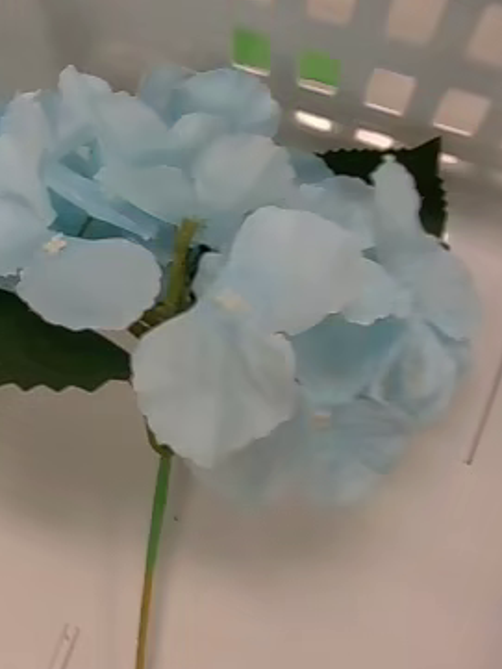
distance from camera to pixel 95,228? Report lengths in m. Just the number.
0.192

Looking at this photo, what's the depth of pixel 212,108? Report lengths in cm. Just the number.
20.7

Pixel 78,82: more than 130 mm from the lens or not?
Yes.

